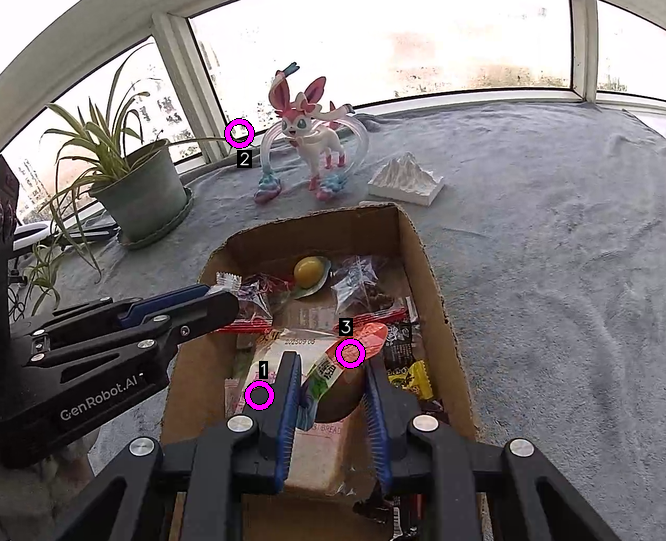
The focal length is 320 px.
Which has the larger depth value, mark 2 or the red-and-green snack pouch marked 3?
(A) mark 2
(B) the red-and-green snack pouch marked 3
(A) mark 2
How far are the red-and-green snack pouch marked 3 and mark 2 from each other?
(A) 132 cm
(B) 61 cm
(B) 61 cm
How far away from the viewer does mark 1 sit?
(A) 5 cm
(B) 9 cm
(B) 9 cm
